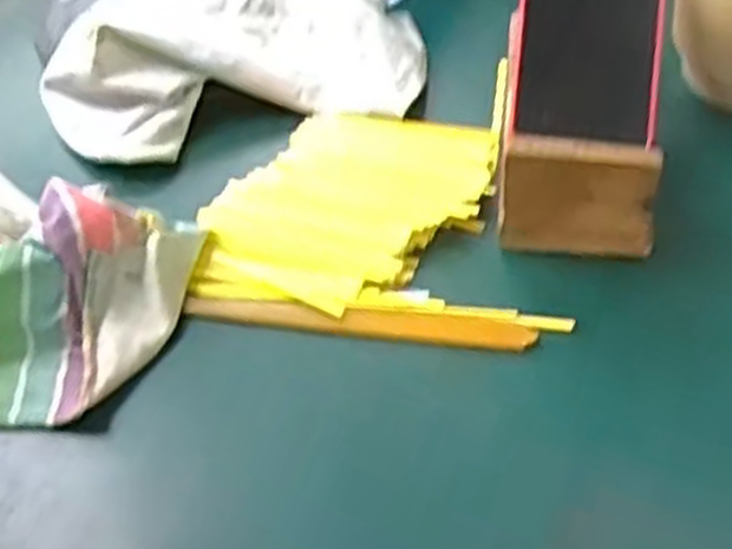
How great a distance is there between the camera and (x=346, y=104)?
57.9cm

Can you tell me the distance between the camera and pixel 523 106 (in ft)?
1.692

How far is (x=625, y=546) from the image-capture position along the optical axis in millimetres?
385

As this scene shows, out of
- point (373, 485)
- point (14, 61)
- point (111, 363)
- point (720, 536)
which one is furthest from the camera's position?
point (14, 61)

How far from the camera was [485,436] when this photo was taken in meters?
0.425

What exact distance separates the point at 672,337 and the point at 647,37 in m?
0.175

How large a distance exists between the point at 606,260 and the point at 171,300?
8.98 inches

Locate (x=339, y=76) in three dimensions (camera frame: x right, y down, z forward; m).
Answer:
(-0.013, -0.120, 0.589)

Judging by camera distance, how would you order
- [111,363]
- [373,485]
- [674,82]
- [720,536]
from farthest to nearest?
1. [674,82]
2. [111,363]
3. [373,485]
4. [720,536]

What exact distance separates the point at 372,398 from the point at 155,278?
12.8cm

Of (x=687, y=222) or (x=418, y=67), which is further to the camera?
(x=418, y=67)

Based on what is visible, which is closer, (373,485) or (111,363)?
(373,485)

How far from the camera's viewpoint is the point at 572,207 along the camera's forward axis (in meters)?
0.466

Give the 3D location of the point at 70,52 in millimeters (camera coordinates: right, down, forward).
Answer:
(-172, -129, 588)

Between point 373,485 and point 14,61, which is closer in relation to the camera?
point 373,485

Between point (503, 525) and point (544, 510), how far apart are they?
20 mm

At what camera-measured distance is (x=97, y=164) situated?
56.2 cm

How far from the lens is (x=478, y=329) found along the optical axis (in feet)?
1.510

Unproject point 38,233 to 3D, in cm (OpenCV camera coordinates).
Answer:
(-15.5, -1.8, 46.8)

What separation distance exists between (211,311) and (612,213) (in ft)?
0.691

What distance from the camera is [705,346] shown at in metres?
0.442

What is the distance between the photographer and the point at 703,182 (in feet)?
1.708

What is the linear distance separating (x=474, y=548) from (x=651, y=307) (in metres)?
0.158
